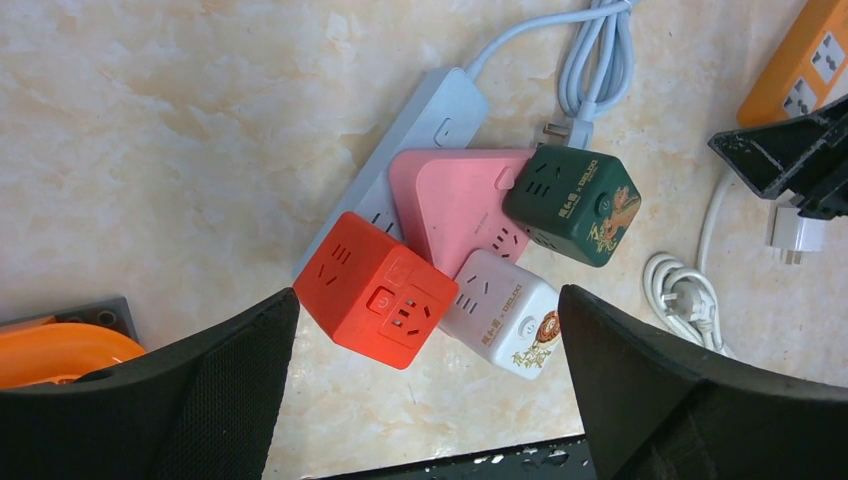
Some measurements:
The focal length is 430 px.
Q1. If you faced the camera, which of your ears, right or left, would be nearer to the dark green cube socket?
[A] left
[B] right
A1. A

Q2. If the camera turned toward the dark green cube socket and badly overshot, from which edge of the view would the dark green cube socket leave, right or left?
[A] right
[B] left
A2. B

